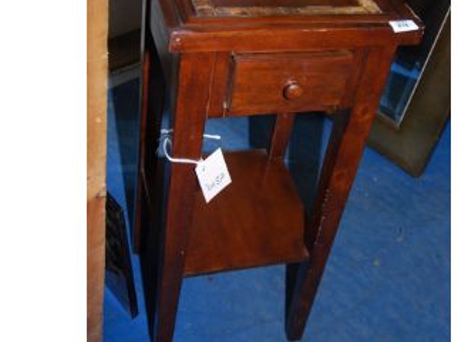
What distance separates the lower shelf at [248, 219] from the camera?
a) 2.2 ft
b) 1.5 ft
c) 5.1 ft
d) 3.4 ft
c) 5.1 ft
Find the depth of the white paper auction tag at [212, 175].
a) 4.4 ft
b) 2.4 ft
a) 4.4 ft
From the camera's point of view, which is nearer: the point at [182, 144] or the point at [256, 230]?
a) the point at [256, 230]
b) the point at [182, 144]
b) the point at [182, 144]
